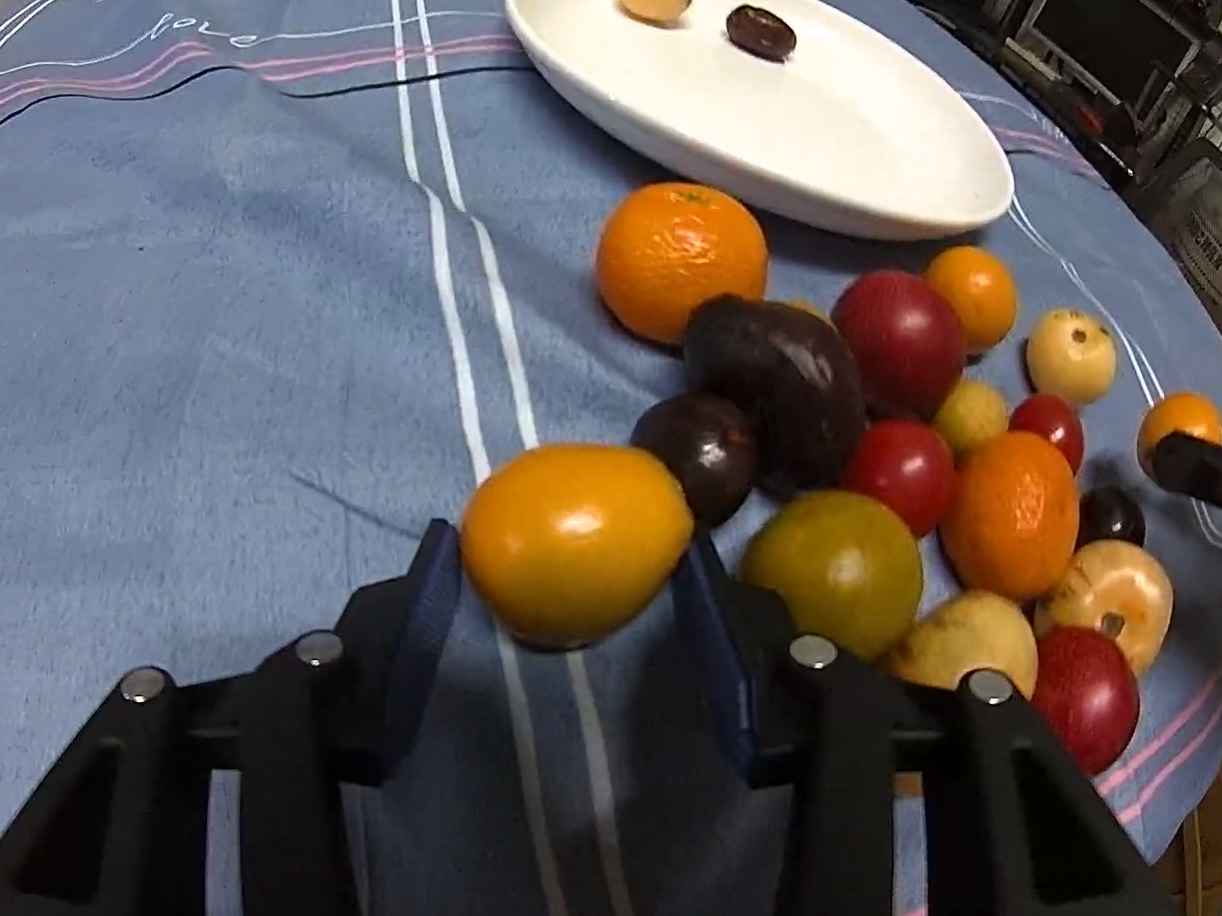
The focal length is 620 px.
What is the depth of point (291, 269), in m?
0.16
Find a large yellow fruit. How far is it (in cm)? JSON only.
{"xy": [575, 537], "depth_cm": 9.5}
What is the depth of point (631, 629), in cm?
11.7
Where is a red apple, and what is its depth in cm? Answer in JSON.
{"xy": [902, 331], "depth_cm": 14.2}
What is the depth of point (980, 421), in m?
0.14
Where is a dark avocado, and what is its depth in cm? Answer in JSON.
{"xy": [768, 358], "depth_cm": 12.1}
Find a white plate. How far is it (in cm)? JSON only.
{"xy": [846, 136], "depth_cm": 25.9}
